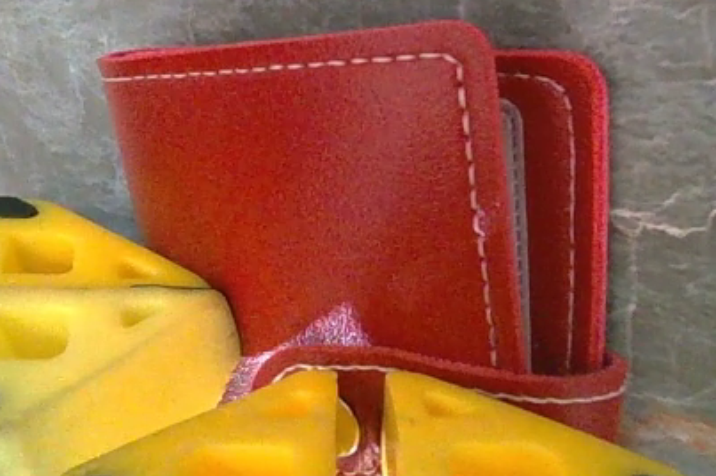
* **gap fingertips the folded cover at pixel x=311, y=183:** 3 centimeters
